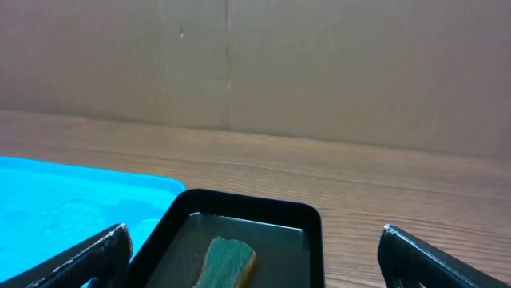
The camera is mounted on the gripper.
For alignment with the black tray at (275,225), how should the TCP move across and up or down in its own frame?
2.9 cm to the right, 17.5 cm down

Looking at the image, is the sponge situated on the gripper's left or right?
Left

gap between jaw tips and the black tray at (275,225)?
About 26.8 cm

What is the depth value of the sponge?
About 26.5 cm

